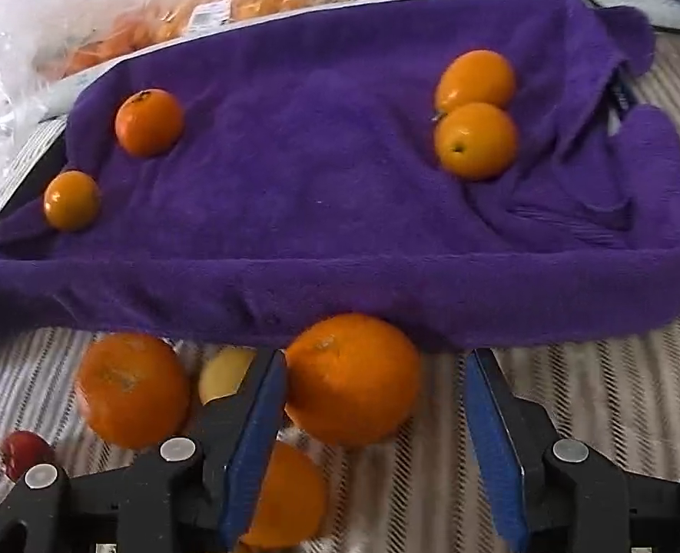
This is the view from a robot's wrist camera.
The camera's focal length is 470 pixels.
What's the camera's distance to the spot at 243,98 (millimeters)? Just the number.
276
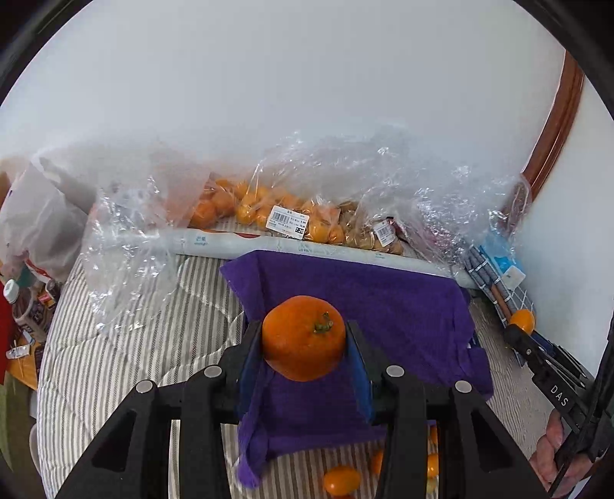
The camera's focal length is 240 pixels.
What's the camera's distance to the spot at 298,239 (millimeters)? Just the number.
337
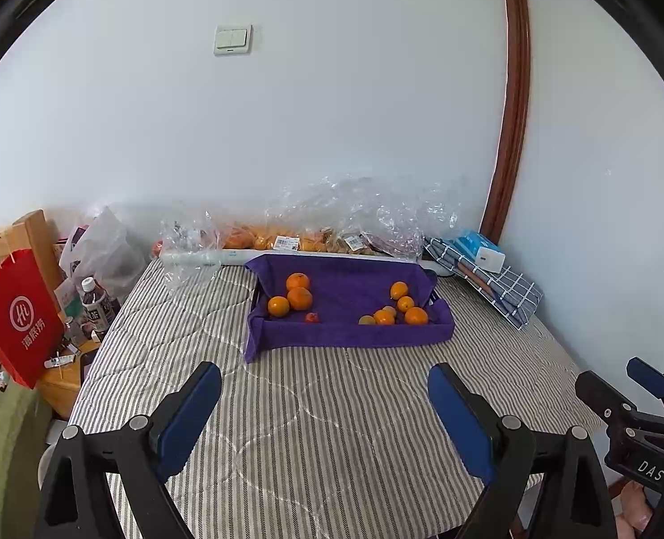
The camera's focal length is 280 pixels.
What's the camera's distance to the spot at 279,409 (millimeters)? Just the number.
291
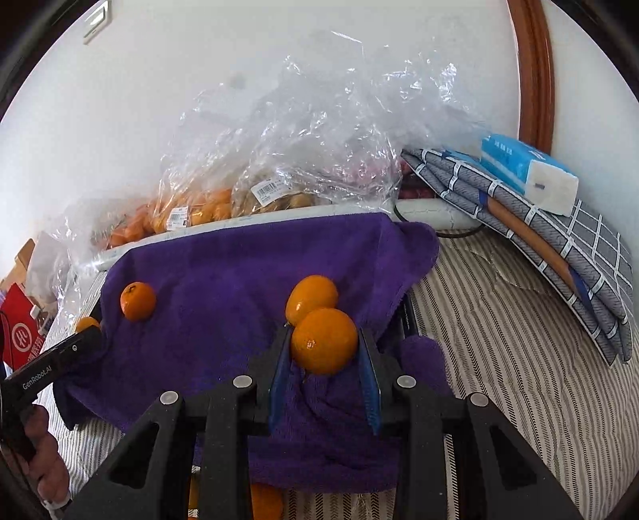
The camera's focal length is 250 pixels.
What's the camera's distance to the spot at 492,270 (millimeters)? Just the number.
195
